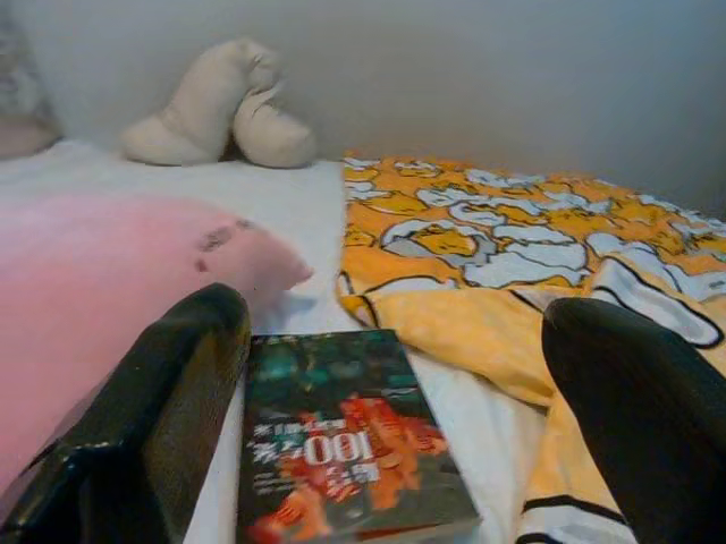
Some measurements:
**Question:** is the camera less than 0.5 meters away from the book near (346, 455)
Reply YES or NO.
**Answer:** YES

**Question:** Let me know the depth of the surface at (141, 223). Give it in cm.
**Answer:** Around 35.1 centimeters

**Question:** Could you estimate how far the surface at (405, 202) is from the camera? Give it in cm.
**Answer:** Around 93.3 centimeters

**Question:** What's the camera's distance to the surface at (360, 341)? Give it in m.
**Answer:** Around 0.430 meters

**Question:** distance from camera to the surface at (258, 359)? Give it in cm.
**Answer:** Around 39.7 centimeters

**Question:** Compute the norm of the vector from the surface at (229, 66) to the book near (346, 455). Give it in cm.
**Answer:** Around 108.3 centimeters

